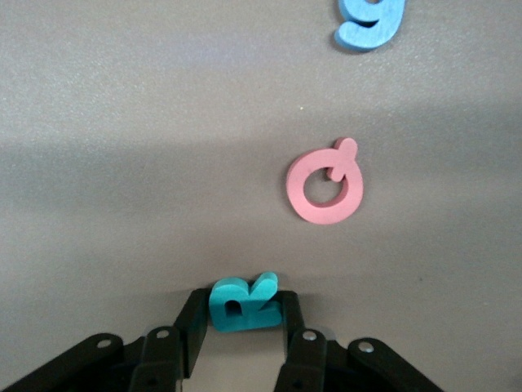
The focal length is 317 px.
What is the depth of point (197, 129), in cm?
13.6
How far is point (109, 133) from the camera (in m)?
0.137
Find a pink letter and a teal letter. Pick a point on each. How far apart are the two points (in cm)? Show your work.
Pink letter: pixel (325, 186), depth ≈ 14.1 cm
Teal letter: pixel (244, 304), depth ≈ 14.6 cm
Gap across the image ≈ 6.5 cm
Depth gap = 14.6 - 14.1 = 0.5 cm
Straight-line distance = √(gap across the image² + depth gap²) = √(6.5² + 0.5²) = 6.5 cm
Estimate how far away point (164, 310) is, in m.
0.157
